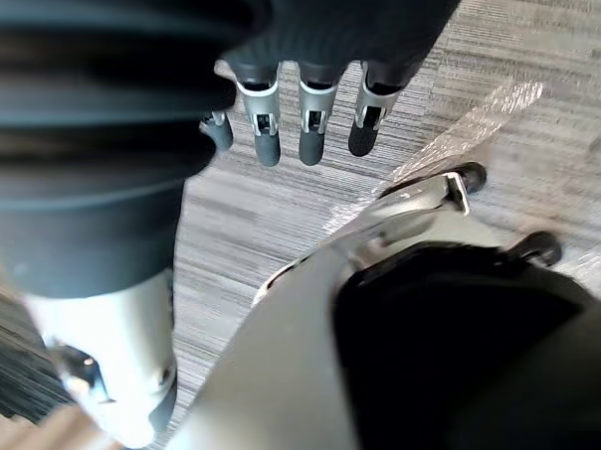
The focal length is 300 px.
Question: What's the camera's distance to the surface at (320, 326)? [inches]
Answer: 4.3 inches, roughly.

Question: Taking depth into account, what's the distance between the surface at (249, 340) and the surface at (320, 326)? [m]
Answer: Just about 0.027 metres.

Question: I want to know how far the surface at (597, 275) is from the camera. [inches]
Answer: It's about 19.5 inches away.

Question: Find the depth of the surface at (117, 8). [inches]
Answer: The surface at (117, 8) sits about 1.5 inches away.

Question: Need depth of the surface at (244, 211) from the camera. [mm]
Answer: I'd estimate 662 millimetres.

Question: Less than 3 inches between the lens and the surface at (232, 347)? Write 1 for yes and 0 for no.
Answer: 0

